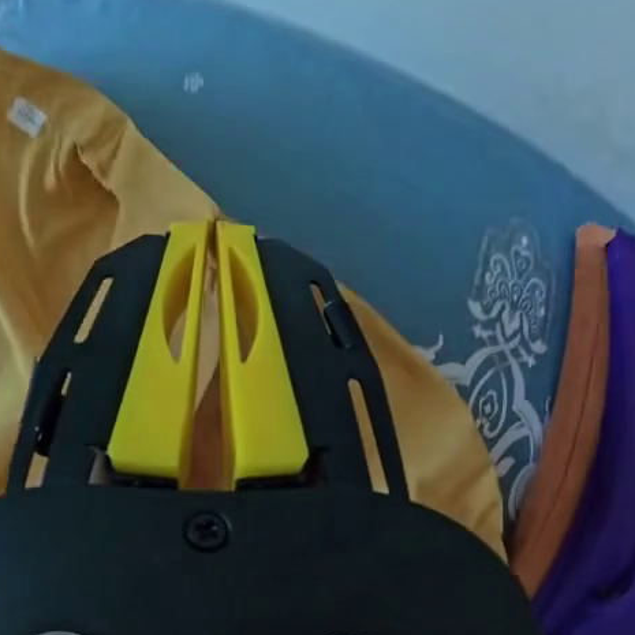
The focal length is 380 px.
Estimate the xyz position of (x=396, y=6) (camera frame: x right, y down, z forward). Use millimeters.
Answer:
(119, -349, 357)

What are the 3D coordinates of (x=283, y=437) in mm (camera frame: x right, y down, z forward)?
(-5, 22, 70)

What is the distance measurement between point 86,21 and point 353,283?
19.59 inches

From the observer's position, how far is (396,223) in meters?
0.38

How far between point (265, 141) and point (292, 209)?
8.3 cm

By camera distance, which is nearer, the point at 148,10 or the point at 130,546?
the point at 130,546

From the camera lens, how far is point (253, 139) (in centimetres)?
36.3

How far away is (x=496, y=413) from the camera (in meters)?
0.37

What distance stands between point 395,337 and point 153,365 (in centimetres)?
29.1

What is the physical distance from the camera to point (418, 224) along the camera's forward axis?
0.39m

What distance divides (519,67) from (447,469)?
43.1 centimetres

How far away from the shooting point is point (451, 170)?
1.354ft

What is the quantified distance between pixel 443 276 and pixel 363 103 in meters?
0.21

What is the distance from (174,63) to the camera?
1.185ft

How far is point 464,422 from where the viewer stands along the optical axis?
341mm

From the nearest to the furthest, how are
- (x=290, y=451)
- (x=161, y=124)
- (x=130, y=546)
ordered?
1. (x=130, y=546)
2. (x=290, y=451)
3. (x=161, y=124)

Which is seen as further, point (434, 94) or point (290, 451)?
point (434, 94)

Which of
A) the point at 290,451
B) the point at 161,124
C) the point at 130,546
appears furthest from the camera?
the point at 161,124

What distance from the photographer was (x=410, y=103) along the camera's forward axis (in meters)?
0.42

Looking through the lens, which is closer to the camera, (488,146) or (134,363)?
(134,363)

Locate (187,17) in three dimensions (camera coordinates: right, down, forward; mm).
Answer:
(-151, -393, 381)

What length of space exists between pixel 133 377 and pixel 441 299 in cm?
34.9

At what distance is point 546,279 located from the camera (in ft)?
1.37
